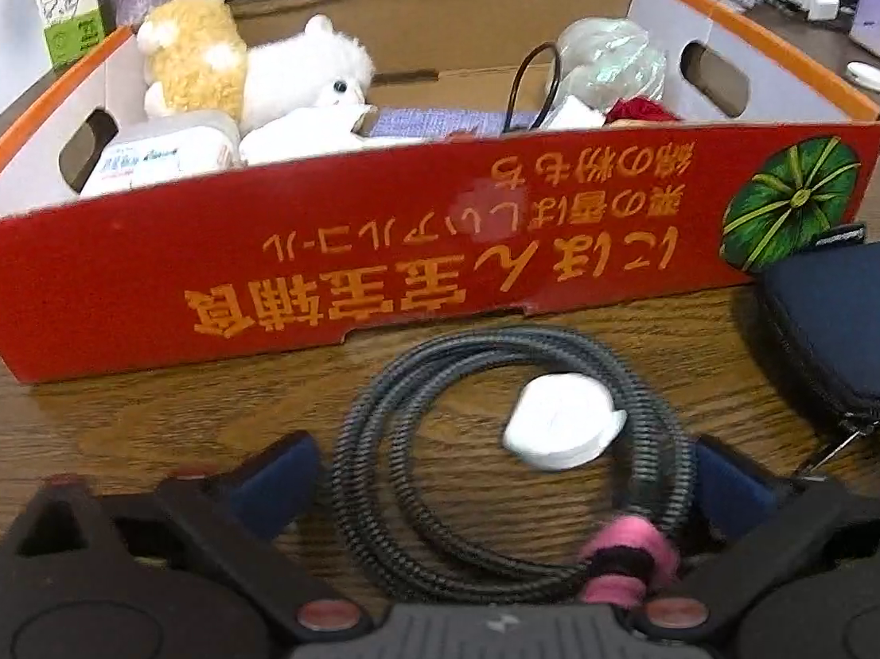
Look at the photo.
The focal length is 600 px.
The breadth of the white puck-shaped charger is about 0.028 meters.
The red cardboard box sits 0.166 meters from the camera.
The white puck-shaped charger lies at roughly 0.154 meters from the camera.
